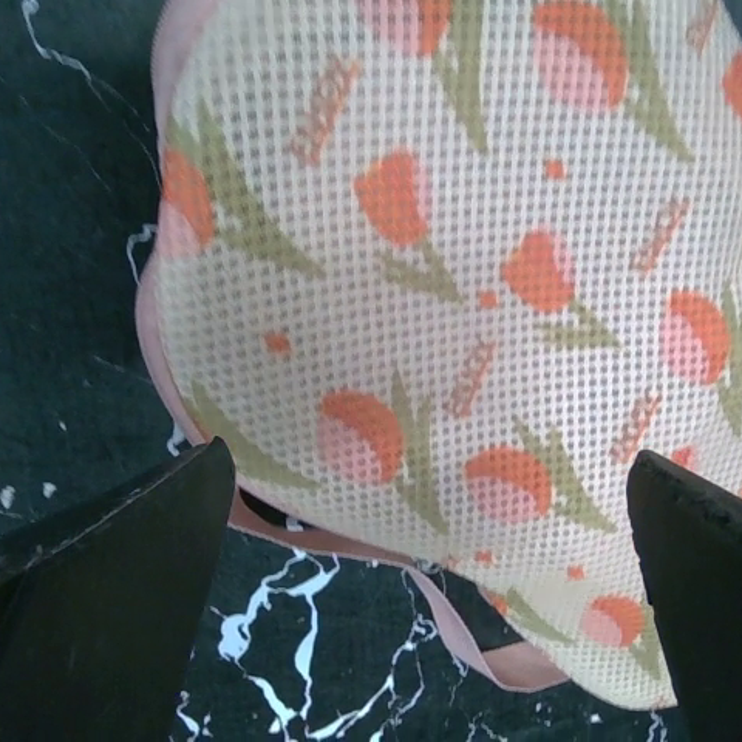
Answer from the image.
> What's the forward offset of the bag located at (503, 279) from the fingertips along the tool axis, in cm? No need to be exact. Leave out the unit.
5
> Can you tell me the distance from the gripper's fingers to the pink strap located at (512, 665), in cm? No need to be exact. Leave out the unit.
17
> Can you confirm the jaws are lined up with the bag located at (503, 279) to within 4 centimeters?
Yes.
